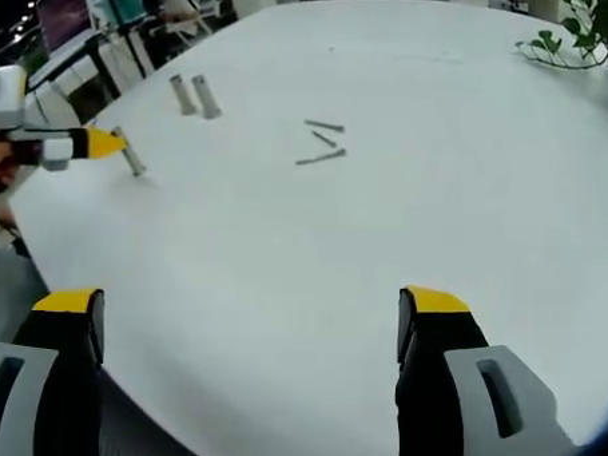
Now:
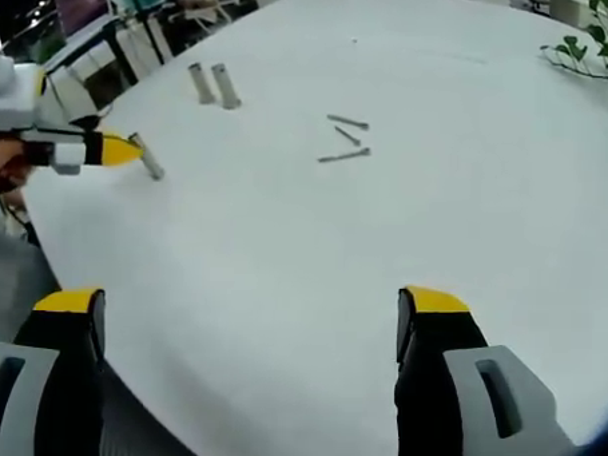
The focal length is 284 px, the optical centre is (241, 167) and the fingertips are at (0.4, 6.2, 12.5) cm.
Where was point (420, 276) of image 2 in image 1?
[410, 277]
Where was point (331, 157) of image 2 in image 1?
[308, 159]
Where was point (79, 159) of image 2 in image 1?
[67, 154]
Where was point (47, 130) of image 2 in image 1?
[34, 130]
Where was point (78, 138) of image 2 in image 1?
[64, 134]
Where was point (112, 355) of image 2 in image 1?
[109, 359]
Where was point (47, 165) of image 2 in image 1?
[36, 164]
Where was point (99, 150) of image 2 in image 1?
[85, 144]
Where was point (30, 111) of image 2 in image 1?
[15, 113]
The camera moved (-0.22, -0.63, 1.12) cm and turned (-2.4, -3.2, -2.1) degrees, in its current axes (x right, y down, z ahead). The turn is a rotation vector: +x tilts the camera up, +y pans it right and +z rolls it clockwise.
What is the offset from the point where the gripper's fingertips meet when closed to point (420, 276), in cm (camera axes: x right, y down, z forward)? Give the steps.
Same point in image 1: (410, 277)
Lens distortion: too large to triangulate
Depth by eye ~ 15.6 cm
Right of the camera ~ 12.2 cm
Down from the camera ~ 7.4 cm
From the fingertips = (right, down, depth) - fingertips = (12.2, 7.4, 15.6) - (0.4, 6.2, 12.5) = (11.8, 1.2, 3.1) cm
Would the fingertips close on that exact spot? no
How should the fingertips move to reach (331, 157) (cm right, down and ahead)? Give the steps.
Same point in image 1: (308, 159)
Lens distortion: small
With the camera's turn undone = (308, 159) rotated by (2.4, 3.2, 2.1) degrees = (326, 150)
Parallax in y = 150 - 157 = -7 px, too small to triangulate
Depth by eye ~ 27.0 cm
Right of the camera ~ 8.8 cm
Down from the camera ~ -1.0 cm
From the fingertips = (right, down, depth) - fingertips = (8.8, -1.0, 27.0) - (0.4, 6.2, 12.5) = (8.4, -7.2, 14.5) cm
Would the fingertips close on that exact spot? no
